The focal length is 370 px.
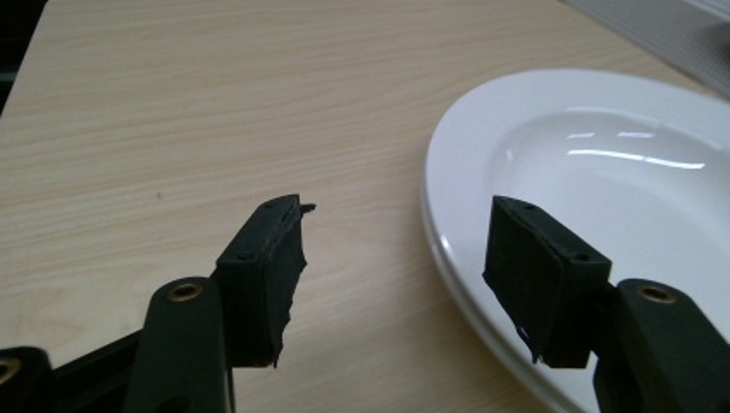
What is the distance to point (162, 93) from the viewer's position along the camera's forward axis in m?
0.26

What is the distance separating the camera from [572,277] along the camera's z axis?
6.8 cm

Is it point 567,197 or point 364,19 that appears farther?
point 364,19

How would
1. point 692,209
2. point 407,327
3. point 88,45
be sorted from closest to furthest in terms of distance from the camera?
point 407,327, point 692,209, point 88,45

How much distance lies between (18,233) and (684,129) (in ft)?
1.16

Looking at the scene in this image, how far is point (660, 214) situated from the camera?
0.20 m

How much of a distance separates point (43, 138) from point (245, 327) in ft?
0.77

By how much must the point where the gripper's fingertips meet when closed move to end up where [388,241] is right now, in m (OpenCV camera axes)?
(0.002, 0.012, 0.077)

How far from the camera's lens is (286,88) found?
270mm

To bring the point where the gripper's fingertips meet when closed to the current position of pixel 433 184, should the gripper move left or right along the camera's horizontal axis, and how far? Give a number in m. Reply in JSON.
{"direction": "right", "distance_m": 0.019}

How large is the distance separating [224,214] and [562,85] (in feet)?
0.68

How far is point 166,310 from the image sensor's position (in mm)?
64

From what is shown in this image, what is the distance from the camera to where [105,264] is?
0.567 feet

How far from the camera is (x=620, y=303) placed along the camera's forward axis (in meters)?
0.06

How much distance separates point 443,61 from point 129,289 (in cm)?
27.4

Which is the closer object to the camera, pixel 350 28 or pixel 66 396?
pixel 66 396

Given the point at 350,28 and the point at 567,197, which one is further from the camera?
the point at 350,28

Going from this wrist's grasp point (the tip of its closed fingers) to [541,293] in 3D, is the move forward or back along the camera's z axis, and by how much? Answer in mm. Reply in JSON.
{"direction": "back", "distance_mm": 37}

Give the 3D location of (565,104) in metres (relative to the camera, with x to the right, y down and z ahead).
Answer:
(0.116, -0.059, 0.213)

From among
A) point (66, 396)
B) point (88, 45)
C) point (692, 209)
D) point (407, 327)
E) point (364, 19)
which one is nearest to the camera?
point (66, 396)

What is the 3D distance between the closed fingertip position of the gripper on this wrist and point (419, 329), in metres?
0.07

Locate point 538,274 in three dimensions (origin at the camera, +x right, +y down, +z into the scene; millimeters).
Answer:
(36, 14, 76)

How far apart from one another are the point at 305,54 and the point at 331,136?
10.5cm

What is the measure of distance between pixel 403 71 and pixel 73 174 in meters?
0.23

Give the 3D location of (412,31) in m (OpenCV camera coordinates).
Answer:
(0.045, -0.160, 0.341)

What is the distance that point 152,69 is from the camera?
0.28 metres

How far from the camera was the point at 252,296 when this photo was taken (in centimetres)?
7.2
